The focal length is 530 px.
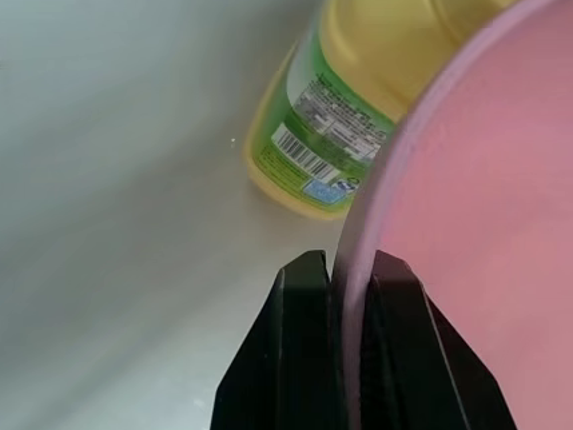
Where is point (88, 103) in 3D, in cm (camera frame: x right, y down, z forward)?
(-9.3, -5.3, 25.5)

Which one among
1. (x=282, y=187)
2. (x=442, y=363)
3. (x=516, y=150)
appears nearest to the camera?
(x=442, y=363)

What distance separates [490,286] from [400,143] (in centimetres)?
7.3

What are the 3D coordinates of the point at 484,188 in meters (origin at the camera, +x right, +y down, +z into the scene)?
(0.048, -0.006, 0.127)

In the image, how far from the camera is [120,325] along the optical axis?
254 millimetres

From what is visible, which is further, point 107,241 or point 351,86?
point 107,241

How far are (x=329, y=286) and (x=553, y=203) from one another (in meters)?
0.09

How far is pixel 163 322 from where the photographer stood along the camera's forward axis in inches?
10.28

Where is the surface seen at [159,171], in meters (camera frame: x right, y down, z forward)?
(-0.062, -0.021, 0.265)

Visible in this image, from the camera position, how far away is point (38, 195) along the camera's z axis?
9.54 inches

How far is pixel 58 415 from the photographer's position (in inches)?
9.47

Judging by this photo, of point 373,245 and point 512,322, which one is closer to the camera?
point 373,245

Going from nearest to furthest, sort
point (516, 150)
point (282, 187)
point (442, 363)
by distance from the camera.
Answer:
point (442, 363)
point (516, 150)
point (282, 187)

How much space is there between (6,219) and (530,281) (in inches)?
8.38

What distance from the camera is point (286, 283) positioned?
0.244ft

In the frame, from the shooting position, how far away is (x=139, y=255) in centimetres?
26.0

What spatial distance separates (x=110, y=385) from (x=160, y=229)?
0.08 m

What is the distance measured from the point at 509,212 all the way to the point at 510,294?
0.02m

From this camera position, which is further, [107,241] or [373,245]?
[107,241]

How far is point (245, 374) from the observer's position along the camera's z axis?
6.7 cm

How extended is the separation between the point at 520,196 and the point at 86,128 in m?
0.20

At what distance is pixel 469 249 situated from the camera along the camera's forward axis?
129mm

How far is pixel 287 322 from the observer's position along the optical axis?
6.9 centimetres
